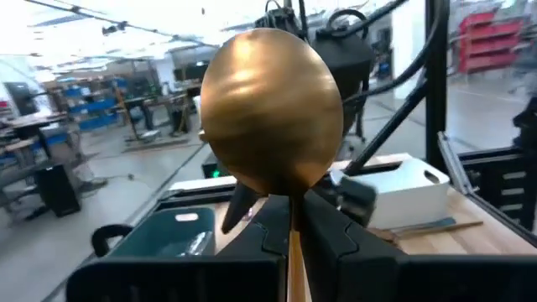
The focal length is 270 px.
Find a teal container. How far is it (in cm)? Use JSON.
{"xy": [170, 235], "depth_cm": 57.3}
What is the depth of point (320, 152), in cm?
8.7
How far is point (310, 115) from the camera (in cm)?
8.3
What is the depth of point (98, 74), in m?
4.932
